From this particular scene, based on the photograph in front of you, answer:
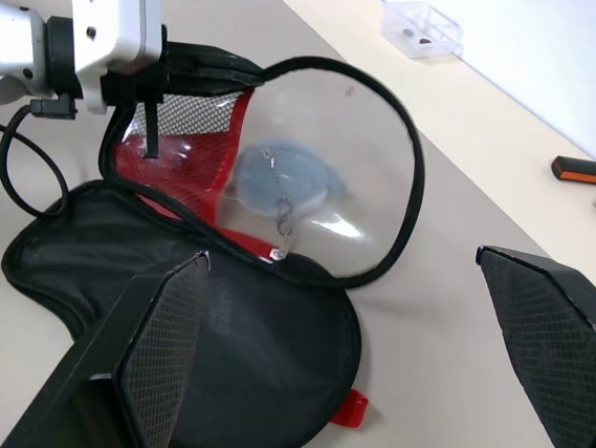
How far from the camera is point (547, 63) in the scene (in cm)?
57.7

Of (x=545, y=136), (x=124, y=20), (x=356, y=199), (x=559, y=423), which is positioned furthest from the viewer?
(x=545, y=136)

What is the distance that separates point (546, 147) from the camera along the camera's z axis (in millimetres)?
555

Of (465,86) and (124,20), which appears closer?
(124,20)

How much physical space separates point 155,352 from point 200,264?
0.031 m

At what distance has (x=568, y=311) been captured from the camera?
0.069 meters

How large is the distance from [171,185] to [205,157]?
0.123 feet

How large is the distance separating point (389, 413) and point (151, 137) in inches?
10.77

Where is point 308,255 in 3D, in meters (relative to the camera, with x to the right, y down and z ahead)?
(0.008, 0.027, 0.351)

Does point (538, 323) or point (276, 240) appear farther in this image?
point (276, 240)

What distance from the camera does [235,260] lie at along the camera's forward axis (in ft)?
1.077

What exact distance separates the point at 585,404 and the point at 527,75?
2.173 ft

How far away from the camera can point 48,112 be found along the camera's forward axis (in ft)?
0.887

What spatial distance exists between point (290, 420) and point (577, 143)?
553mm

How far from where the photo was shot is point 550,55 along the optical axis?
1.871 feet

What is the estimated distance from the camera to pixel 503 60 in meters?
0.631

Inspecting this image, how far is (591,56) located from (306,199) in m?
0.441

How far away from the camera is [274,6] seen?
70.7 cm

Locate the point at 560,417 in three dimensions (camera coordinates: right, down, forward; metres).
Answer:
(0.046, 0.034, 0.071)

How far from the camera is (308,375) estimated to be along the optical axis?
0.280 metres

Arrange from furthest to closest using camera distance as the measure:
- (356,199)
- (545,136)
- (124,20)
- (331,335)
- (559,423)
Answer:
1. (545,136)
2. (356,199)
3. (331,335)
4. (124,20)
5. (559,423)

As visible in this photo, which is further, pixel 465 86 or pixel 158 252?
pixel 465 86

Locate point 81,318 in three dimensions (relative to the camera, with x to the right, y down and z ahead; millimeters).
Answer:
(-149, 65, 281)
